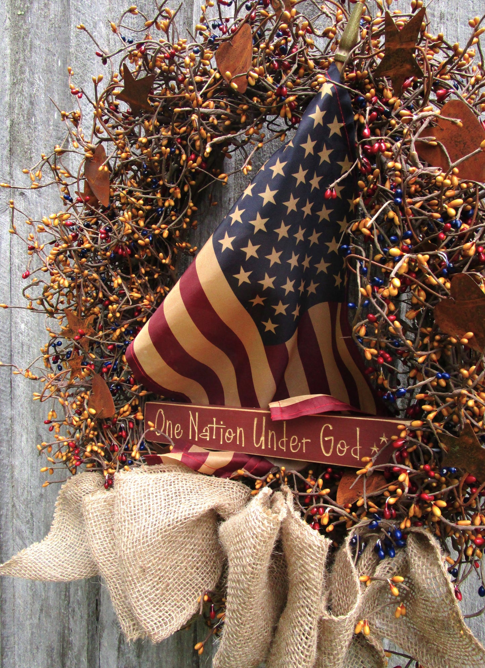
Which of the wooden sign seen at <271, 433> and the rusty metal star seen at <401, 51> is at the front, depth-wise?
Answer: Looking at the wooden sign seen at <271, 433> and the rusty metal star seen at <401, 51>, what sits nearer the lens is the rusty metal star.
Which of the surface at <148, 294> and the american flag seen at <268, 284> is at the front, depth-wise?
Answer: Looking at the surface at <148, 294> and the american flag seen at <268, 284>, what sits nearer the lens is the american flag seen at <268, 284>.
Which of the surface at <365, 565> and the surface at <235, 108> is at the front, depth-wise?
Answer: Looking at the surface at <365, 565> and the surface at <235, 108>, what sits nearer the lens is the surface at <365, 565>.
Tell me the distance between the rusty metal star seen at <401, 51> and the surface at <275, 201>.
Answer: From the rusty metal star seen at <401, 51> to the surface at <275, 201> it is 13.9cm.
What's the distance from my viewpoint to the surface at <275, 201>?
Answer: The distance between the lens and the surface at <275, 201> is 46.1cm.
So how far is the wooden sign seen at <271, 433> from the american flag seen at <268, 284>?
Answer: As the crow flies, the wooden sign seen at <271, 433> to the american flag seen at <268, 284> is 12.5cm.
